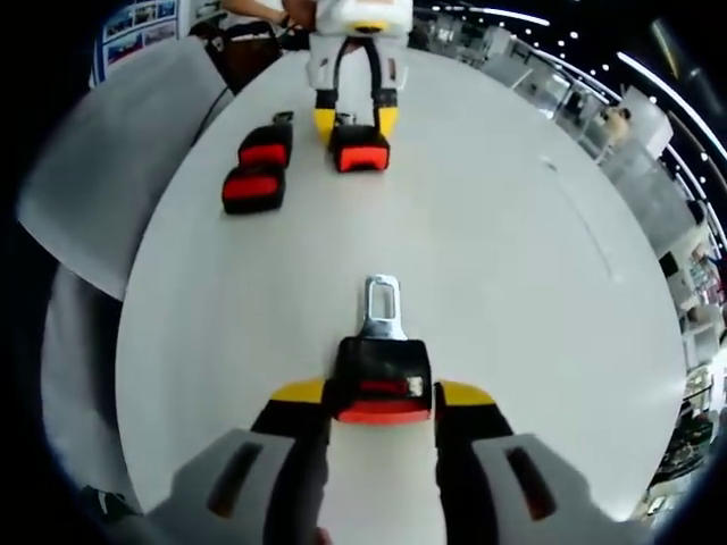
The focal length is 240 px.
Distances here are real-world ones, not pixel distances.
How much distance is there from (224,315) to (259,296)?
28mm

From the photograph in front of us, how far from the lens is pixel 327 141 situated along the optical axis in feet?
0.704

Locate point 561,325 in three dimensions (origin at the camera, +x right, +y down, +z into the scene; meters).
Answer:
(0.175, 0.044, 0.166)

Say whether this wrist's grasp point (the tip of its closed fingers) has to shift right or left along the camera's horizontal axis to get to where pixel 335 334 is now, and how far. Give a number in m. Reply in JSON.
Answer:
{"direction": "left", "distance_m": 0.025}

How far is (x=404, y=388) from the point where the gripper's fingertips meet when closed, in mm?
24

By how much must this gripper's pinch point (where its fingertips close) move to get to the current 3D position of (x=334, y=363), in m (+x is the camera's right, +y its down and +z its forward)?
(-0.025, -0.012, 0.007)

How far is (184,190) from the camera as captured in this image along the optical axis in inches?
7.17

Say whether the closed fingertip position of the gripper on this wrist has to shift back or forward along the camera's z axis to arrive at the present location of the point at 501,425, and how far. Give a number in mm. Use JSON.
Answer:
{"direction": "back", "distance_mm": 62}

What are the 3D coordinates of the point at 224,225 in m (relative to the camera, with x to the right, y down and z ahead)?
(-0.120, -0.043, 0.167)

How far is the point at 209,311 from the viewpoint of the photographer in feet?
0.438

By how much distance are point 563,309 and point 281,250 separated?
0.255 meters

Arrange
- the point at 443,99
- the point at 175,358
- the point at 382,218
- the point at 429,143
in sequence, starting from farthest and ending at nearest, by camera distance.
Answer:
the point at 443,99, the point at 429,143, the point at 382,218, the point at 175,358

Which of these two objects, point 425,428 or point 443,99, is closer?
point 425,428

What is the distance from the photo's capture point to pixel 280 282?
15.2 centimetres

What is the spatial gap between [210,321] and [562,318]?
0.287 m

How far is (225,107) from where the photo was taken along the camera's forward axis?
306 mm

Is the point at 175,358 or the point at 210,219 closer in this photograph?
the point at 175,358

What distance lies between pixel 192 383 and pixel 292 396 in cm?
8.7

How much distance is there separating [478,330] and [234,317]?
16.4cm

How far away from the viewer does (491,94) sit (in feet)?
1.877

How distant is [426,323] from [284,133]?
8.42 inches

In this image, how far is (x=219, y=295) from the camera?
14.0 cm

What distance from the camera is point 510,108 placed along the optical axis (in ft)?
1.720

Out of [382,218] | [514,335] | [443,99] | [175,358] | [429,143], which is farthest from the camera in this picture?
[443,99]

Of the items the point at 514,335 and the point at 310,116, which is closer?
the point at 514,335

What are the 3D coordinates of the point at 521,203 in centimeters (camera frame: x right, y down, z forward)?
(18.2, -8.9, 23.9)

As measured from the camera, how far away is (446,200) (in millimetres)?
214
